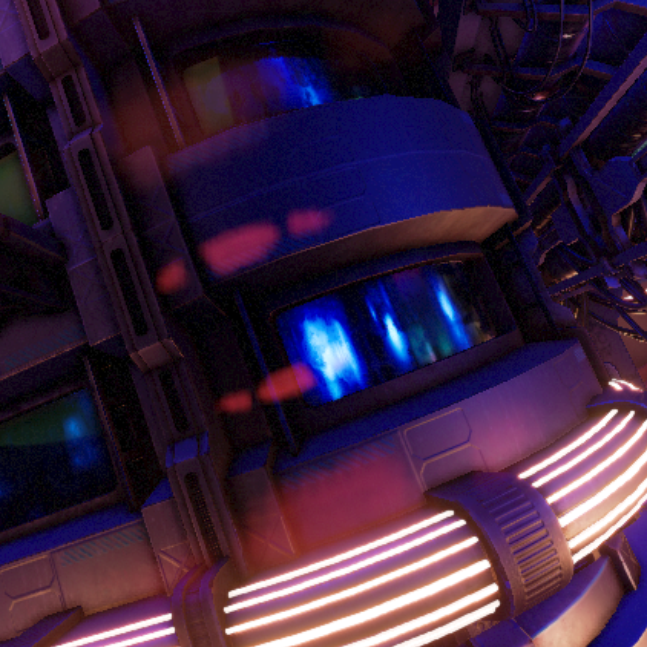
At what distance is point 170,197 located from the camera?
14.0 feet

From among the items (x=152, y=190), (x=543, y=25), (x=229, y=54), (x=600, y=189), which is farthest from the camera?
(x=600, y=189)

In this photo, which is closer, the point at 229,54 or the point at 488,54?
the point at 229,54

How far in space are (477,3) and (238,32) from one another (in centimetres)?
409

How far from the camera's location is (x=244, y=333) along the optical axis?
4739 millimetres

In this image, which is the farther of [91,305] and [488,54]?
[488,54]

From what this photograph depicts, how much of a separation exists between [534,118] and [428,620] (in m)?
10.2

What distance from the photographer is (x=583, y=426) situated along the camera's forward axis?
485 cm

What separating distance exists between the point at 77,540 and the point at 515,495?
374 cm

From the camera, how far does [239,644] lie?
3262 mm

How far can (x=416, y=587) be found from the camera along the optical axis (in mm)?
3328

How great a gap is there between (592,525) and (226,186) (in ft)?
13.0

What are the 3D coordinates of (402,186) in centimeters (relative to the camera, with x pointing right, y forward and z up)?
(72, 479, 131)

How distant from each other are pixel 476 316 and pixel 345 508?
2970 millimetres

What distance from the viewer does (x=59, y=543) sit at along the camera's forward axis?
14.2 ft

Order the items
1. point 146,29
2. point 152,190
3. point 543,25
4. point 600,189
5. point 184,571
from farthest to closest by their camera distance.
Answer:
1. point 600,189
2. point 543,25
3. point 146,29
4. point 152,190
5. point 184,571

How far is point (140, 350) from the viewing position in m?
3.98

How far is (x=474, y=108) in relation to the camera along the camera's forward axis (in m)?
10.6

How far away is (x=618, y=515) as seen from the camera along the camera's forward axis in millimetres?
4058

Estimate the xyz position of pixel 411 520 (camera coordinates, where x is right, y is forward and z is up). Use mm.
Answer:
(646, 3833, -1499)

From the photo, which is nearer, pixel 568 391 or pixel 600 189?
pixel 568 391

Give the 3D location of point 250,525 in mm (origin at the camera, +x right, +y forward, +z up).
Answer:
(-606, 3919, -1631)

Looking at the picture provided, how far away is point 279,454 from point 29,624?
2.85 meters
